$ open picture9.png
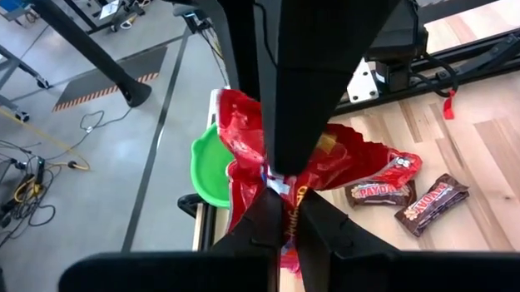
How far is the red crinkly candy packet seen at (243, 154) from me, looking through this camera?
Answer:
0.11 m
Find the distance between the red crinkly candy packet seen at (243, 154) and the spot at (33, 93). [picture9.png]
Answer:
4.38 m
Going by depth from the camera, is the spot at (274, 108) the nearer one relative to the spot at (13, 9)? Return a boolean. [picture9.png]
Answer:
true
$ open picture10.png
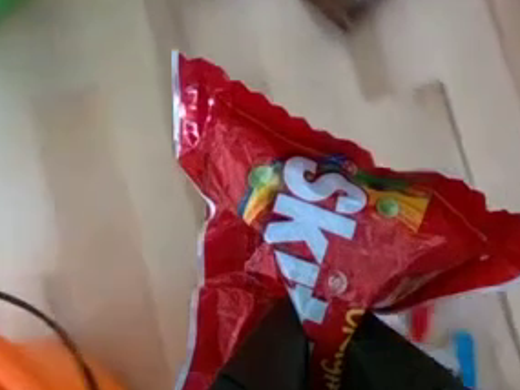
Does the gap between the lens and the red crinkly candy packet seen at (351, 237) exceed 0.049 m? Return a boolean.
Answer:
true
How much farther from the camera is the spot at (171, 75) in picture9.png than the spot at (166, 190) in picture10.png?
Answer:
2.17 m
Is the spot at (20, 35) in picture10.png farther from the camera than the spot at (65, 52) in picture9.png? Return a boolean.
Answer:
false
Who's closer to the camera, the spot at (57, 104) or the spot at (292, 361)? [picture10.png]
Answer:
the spot at (292, 361)
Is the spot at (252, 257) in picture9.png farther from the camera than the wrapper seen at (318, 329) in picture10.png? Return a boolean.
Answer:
false
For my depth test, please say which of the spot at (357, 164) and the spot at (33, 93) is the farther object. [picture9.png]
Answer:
the spot at (33, 93)
